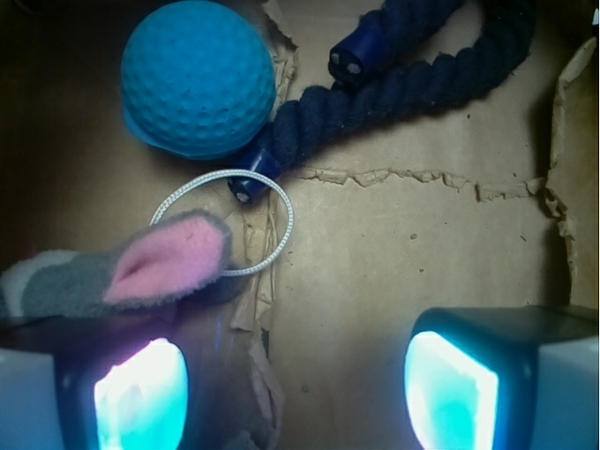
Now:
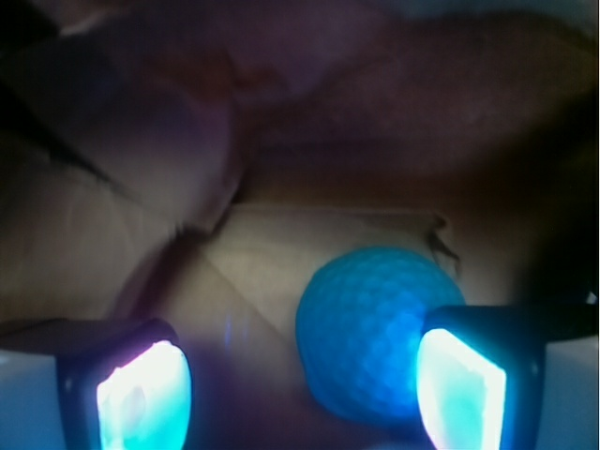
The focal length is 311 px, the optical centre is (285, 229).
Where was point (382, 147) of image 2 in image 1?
out of view
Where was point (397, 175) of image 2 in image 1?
out of view
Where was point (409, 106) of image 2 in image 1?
out of view
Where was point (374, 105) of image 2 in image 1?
out of view
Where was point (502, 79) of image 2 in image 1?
out of view
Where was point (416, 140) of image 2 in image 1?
out of view
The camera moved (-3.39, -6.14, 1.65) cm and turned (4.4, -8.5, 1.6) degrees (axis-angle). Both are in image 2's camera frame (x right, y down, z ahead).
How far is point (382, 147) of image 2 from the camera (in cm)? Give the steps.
In image 1: out of view, so can't triangulate
Estimated depth ≈ 9.5 cm
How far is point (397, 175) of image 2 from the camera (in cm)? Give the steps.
In image 1: out of view, so can't triangulate
Estimated depth ≈ 9.8 cm
